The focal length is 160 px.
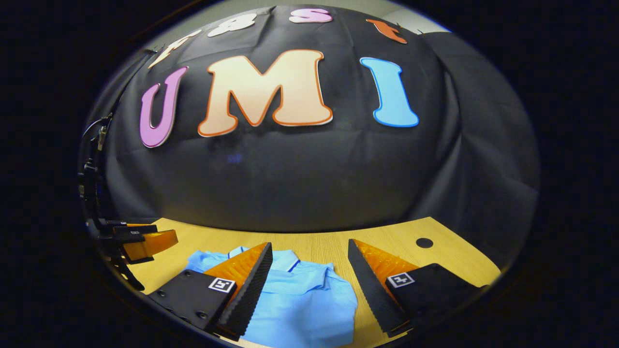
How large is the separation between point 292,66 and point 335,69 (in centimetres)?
12.5

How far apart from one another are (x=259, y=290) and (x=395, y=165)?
459 millimetres

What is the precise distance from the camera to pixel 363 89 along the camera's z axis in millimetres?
357

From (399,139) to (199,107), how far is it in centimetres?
58.0

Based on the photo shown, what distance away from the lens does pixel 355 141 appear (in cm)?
37.7

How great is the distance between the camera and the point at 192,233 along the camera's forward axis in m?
0.361

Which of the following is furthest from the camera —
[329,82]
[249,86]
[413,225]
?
[413,225]

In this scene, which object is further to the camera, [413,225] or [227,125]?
[413,225]

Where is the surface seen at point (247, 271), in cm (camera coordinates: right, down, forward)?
(-4.3, 7.3, 8.1)

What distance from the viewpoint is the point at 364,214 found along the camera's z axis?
0.438m

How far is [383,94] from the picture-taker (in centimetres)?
36.0

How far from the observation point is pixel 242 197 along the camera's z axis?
385 millimetres

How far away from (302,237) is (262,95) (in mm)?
442

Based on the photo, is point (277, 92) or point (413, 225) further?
point (413, 225)

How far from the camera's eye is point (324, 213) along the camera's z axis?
0.421 metres

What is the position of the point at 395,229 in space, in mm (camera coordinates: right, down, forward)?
(261, 180, 394)

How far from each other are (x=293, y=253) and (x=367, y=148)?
35.9 cm

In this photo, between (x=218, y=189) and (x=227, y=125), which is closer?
(x=227, y=125)

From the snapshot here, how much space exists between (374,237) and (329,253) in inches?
5.55

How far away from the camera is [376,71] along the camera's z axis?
1.143 feet

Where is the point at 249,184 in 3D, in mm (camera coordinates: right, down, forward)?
(-156, 19, 376)

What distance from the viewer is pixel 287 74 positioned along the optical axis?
32.2 centimetres

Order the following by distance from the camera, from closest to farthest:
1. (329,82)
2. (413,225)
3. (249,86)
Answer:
(249,86) → (329,82) → (413,225)
